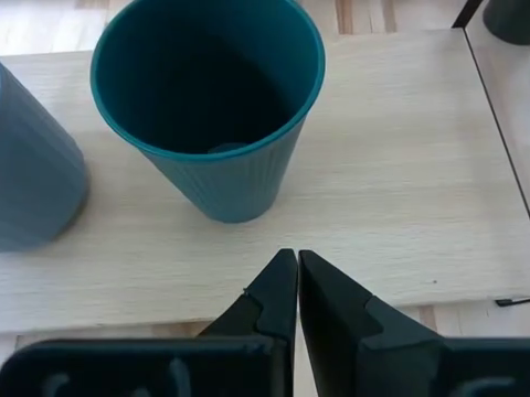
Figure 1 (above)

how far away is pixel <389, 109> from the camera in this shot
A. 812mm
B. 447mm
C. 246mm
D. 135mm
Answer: C
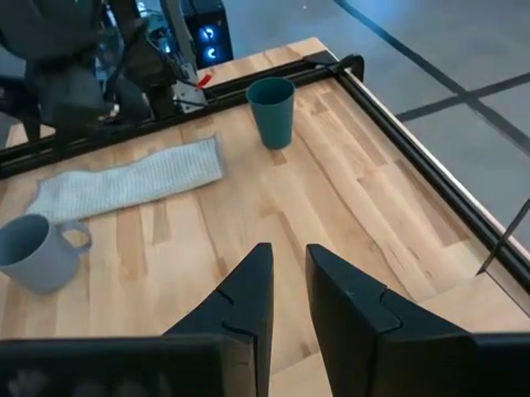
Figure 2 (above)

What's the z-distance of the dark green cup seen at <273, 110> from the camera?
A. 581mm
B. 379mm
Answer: A
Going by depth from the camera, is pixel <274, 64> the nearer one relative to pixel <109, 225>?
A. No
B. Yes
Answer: A
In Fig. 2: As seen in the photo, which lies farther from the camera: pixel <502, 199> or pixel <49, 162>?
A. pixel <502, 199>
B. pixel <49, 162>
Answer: A
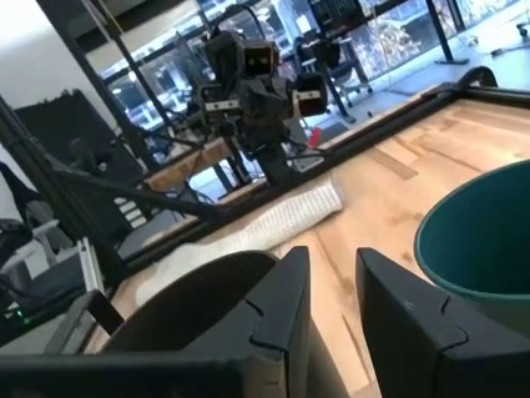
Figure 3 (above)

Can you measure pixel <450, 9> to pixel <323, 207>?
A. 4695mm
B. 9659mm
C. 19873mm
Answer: A
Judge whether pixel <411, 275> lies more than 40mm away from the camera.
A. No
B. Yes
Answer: B
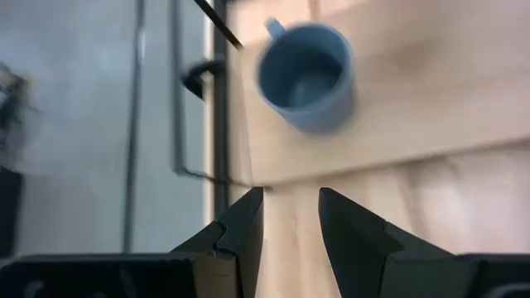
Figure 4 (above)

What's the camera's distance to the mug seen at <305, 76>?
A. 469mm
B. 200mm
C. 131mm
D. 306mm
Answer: D
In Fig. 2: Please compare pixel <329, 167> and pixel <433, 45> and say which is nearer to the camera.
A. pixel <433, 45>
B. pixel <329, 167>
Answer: B
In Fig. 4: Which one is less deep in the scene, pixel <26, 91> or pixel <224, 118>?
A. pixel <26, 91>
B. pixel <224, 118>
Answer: B
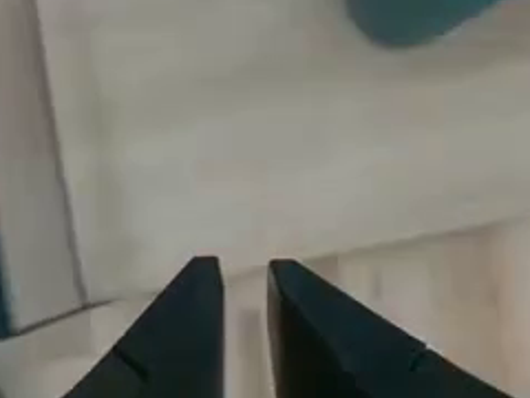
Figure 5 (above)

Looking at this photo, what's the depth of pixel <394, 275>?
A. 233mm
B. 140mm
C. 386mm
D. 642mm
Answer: C
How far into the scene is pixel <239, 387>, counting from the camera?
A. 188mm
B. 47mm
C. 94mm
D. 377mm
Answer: D
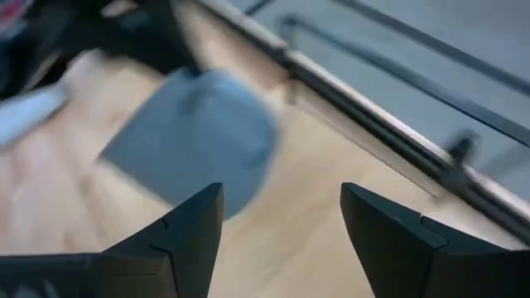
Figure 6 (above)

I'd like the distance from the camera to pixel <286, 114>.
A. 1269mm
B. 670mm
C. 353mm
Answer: C
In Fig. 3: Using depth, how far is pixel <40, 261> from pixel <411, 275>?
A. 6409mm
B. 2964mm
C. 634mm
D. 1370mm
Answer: B
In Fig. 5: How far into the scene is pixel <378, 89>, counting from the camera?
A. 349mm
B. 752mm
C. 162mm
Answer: A
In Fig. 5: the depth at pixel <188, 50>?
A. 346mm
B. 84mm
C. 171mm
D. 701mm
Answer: A
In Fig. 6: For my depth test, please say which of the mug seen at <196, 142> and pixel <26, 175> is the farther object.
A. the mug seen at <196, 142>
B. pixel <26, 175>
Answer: B
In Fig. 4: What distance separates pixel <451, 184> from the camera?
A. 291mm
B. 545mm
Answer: A
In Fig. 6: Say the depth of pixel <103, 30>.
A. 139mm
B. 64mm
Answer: A
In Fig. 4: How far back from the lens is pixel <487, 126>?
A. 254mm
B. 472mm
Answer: A
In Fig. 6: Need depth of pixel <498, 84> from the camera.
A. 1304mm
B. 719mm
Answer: A
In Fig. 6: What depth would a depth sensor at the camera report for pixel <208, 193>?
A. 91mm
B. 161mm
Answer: A
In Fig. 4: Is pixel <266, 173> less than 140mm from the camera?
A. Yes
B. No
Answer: B
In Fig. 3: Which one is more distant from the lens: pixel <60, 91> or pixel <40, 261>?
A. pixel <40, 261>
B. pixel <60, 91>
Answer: B
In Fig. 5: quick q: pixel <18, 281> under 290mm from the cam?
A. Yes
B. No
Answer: B
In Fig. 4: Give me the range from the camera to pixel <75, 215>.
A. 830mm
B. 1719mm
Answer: B
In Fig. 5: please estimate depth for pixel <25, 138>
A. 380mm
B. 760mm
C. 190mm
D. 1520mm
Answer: A
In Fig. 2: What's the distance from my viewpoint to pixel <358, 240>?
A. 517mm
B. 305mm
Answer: A
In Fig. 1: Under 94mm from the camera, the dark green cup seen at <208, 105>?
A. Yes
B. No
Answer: B
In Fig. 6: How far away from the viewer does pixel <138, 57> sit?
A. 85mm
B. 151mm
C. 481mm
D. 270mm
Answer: B
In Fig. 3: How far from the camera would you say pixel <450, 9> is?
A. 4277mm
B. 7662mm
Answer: A
